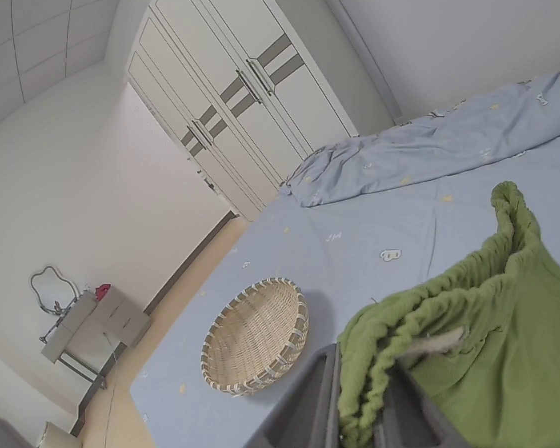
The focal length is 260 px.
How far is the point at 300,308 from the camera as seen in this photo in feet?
1.634

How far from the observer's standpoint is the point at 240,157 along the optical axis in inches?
77.21

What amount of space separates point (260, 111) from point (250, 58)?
1.051 ft

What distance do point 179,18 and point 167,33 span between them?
0.178 m

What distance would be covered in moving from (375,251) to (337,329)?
201mm

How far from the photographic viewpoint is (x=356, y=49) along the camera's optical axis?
1364 millimetres

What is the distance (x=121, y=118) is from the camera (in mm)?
3087

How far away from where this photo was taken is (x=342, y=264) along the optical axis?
24.11 inches

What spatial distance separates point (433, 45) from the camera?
1095mm

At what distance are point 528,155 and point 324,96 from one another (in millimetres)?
1013

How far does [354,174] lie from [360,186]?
0.273 ft

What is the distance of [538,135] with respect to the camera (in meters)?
0.391

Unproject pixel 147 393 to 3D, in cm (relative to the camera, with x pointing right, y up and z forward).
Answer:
(-49.6, -57.8, 80.5)

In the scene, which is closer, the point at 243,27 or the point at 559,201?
the point at 559,201

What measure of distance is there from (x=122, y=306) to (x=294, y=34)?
3.790 metres

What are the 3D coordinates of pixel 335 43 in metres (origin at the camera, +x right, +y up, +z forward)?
(0.256, 0.999, 1.235)

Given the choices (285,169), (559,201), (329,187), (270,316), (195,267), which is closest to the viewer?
(559,201)

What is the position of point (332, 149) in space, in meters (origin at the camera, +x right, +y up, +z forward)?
(0.234, 0.346, 1.155)

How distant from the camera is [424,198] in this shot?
0.573 m

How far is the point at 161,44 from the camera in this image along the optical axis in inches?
61.10

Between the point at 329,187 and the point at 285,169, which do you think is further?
the point at 285,169

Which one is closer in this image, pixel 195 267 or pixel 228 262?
pixel 228 262

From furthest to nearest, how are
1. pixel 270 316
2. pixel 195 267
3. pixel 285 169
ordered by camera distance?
pixel 195 267 → pixel 285 169 → pixel 270 316
